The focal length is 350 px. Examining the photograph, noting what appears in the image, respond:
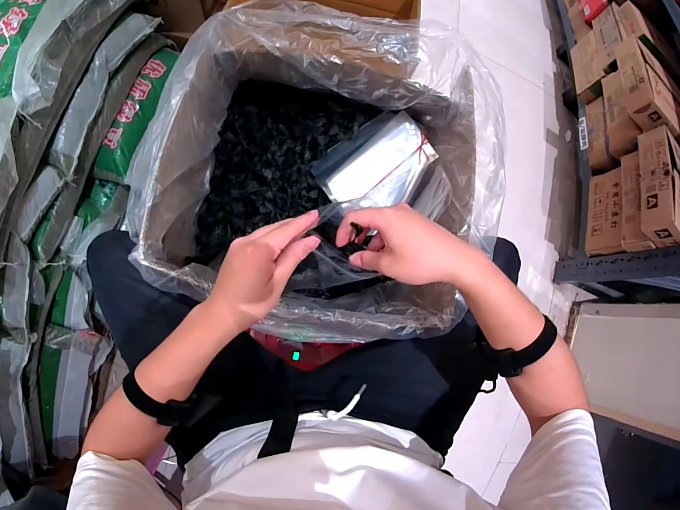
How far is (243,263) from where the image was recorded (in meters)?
0.307

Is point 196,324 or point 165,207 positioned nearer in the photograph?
point 196,324

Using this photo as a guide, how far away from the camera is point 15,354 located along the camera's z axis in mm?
419

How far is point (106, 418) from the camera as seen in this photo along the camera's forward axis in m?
0.268

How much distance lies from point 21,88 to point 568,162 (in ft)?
5.705

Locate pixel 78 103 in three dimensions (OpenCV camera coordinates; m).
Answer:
(-0.479, -0.294, 0.468)

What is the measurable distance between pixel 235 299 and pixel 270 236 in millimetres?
68

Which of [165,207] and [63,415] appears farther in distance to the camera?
[63,415]

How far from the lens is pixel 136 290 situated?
44.1 centimetres

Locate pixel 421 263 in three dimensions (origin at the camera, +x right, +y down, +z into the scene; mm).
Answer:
(76, 8, 316)

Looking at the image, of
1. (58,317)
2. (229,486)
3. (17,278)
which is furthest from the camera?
(58,317)

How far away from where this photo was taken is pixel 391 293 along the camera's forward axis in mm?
615

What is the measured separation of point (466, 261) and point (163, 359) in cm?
30.4

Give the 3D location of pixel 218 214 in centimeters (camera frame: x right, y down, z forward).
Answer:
(-25.2, -8.4, 68.8)

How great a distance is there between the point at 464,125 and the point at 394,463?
488mm

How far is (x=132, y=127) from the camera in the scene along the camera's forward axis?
0.629m

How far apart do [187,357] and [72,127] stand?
1.683ft

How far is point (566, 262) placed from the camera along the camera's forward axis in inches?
44.04

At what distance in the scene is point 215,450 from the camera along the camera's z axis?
1.264 ft

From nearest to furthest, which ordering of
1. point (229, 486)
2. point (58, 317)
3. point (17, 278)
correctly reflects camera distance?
1. point (229, 486)
2. point (17, 278)
3. point (58, 317)

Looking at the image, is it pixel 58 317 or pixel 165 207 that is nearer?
pixel 165 207

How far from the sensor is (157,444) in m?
0.299

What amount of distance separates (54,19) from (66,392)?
82.6 centimetres
